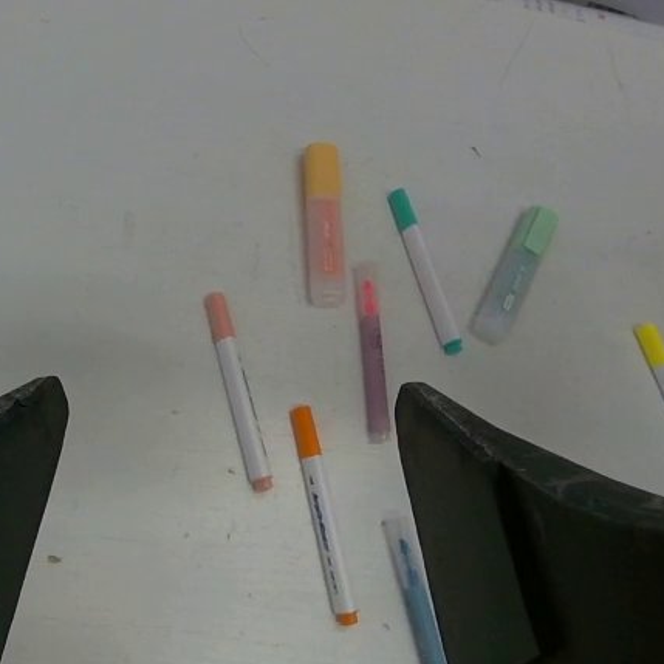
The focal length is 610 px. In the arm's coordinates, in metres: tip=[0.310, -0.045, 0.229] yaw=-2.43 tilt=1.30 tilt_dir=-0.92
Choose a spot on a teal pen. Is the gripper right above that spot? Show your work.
Teal pen: pixel (401, 533)
Going straight down, the gripper lands at: (164, 503)
Offset right in the picture ≈ 0.139 m
Offset up in the picture ≈ -0.013 m
Picture right, in the arm's axes = (cos(yaw), sin(yaw)) = (cos(-2.43), sin(-2.43)) = (-0.757, -0.653)
Picture up, in the arm's axes = (-sin(yaw), cos(yaw)) = (0.653, -0.757)
Move = offset right · picture right + offset up · picture up = 0.139 · (-0.757, -0.653) + (-0.013) · (0.653, -0.757) = (-0.114, -0.081) m
New position = tip + move = (0.310, -0.045) + (-0.114, -0.081) = (0.196, -0.126) m
Length of the move = √((-0.114)² + (-0.081)²) = 0.140 m
Lined up (within 0.02 m)? 0.140 ≥ 0.02, so no
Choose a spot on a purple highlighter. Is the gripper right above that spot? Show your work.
Purple highlighter: pixel (366, 288)
Going straight down, the gripper lands at: (164, 503)
Offset right in the picture ≈ 0.123 m
Offset up in the picture ≈ 0.141 m
Picture right, in the arm's axes = (cos(yaw), sin(yaw)) = (cos(-2.43), sin(-2.43)) = (-0.757, -0.653)
Picture up, in the arm's axes = (-sin(yaw), cos(yaw)) = (0.653, -0.757)
Move = offset right · picture right + offset up · picture up = 0.123 · (-0.757, -0.653) + 0.141 · (0.653, -0.757) = (-0.001, -0.187) m
New position = tip + move = (0.310, -0.045) + (-0.001, -0.187) = (0.309, -0.232) m
Length of the move = √((-0.001)² + (-0.187)²) = 0.187 m
Lined up (within 0.02 m)? 0.187 ≥ 0.02, so no
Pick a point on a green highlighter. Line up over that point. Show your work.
Green highlighter: pixel (500, 304)
Going straight down, the gripper lands at: (164, 503)
Offset right in the picture ≈ 0.217 m
Offset up in the picture ≈ 0.135 m
Picture right, in the arm's axes = (cos(yaw), sin(yaw)) = (cos(-2.43), sin(-2.43)) = (-0.757, -0.653)
Picture up, in the arm's axes = (-sin(yaw), cos(yaw)) = (0.653, -0.757)
Move = offset right · picture right + offset up · picture up = 0.217 · (-0.757, -0.653) + 0.135 · (0.653, -0.757) = (-0.076, -0.244) m
New position = tip + move = (0.310, -0.045) + (-0.076, -0.244) = (0.234, -0.289) m
Length of the move = √((-0.076)² + (-0.244)²) = 0.256 m
Lined up before moving (within 0.02 m)? 0.256 ≥ 0.02, so no
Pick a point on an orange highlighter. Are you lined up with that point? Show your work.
Orange highlighter: pixel (321, 161)
Going straight down, the gripper lands at: (164, 503)
Offset right in the picture ≈ 0.091 m
Offset up in the picture ≈ 0.228 m
Picture right, in the arm's axes = (cos(yaw), sin(yaw)) = (cos(-2.43), sin(-2.43)) = (-0.757, -0.653)
Picture up, in the arm's axes = (-sin(yaw), cos(yaw)) = (0.653, -0.757)
Move = offset right · picture right + offset up · picture up = 0.091 · (-0.757, -0.653) + 0.228 · (0.653, -0.757) = (0.080, -0.232) m
New position = tip + move = (0.310, -0.045) + (0.080, -0.232) = (0.390, -0.277) m
Length of the move = √(0.080² + (-0.232)²) = 0.245 m
Lined up (within 0.02 m)? 0.245 ≥ 0.02, so no
